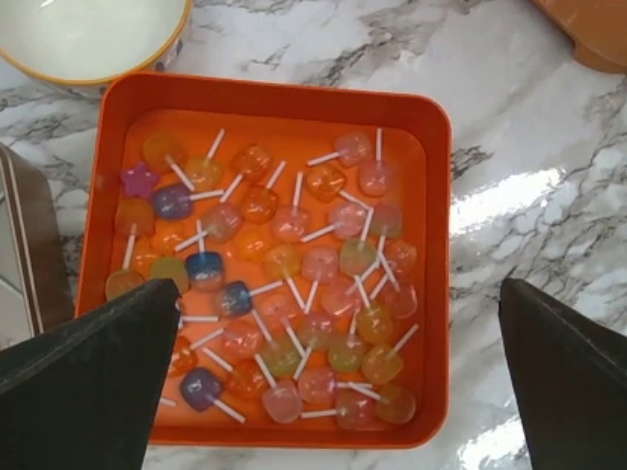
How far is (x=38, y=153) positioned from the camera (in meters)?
0.35

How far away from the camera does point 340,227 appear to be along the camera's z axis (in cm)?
35.2

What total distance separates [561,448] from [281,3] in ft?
1.12

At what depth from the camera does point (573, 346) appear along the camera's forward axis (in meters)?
0.10

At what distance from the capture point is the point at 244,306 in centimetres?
34.2

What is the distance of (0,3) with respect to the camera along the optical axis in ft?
1.07

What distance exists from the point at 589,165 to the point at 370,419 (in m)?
0.22

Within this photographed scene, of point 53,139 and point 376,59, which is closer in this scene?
point 53,139

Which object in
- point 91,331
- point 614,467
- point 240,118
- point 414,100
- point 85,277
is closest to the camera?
point 614,467

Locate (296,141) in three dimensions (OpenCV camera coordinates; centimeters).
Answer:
(-1.0, -5.7, 36.3)

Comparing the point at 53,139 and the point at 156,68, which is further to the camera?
the point at 53,139

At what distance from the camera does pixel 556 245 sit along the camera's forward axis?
0.37 meters

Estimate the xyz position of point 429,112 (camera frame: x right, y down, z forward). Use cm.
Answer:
(6.5, -6.8, 32.5)

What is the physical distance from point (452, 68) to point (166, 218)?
20.5 centimetres

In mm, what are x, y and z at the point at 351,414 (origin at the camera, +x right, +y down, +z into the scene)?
(22, 101, 336)

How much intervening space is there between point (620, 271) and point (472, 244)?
0.330ft

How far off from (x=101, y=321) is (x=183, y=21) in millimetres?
239

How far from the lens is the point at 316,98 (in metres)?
0.33

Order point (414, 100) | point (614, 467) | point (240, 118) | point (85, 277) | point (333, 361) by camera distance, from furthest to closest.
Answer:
point (240, 118) → point (333, 361) → point (414, 100) → point (85, 277) → point (614, 467)

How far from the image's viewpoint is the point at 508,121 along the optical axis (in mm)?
379

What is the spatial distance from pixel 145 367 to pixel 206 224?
216mm

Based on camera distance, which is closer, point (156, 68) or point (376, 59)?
point (156, 68)

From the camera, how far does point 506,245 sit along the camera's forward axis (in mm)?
365
